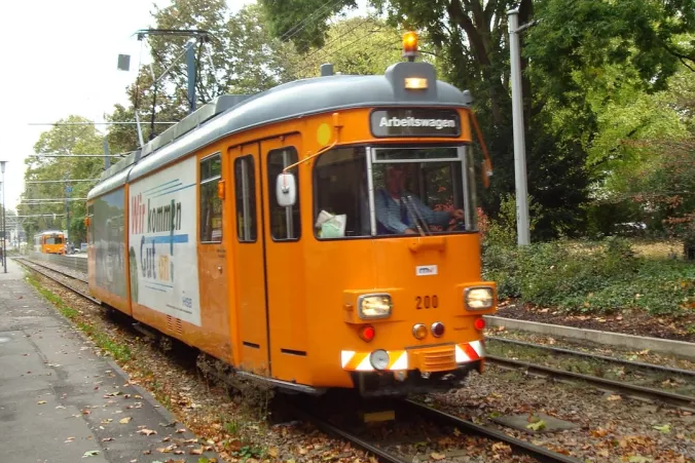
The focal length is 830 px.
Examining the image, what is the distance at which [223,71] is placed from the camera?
138 feet

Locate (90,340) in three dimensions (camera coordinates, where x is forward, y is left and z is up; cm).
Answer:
(1598, 486, -207)

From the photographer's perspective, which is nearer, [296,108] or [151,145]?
[296,108]

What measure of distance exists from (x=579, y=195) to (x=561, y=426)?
56.7 feet

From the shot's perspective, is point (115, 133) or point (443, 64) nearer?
point (443, 64)

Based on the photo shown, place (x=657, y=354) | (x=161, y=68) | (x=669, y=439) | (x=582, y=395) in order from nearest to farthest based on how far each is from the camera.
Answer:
(x=669, y=439) < (x=582, y=395) < (x=657, y=354) < (x=161, y=68)

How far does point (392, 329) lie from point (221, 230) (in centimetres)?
263

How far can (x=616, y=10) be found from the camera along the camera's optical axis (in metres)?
17.8

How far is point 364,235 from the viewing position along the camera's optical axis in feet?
24.0

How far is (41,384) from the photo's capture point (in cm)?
1126

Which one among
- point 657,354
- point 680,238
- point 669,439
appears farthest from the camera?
point 680,238

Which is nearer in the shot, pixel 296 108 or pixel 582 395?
pixel 296 108

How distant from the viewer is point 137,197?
1393cm

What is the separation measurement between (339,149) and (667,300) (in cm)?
914

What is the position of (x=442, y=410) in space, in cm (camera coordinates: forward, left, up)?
(877, -101, -190)

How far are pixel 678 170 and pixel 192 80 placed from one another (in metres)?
12.6

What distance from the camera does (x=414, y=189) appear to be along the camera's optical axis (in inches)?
298

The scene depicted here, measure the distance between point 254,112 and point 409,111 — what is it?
5.38 ft

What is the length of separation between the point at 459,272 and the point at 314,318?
1.40 m

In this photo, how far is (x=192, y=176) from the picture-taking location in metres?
10.1

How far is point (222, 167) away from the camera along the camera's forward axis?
8.86 m

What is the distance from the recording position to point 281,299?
7890mm

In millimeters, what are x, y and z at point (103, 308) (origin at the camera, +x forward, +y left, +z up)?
(22051, 6388, -2020)
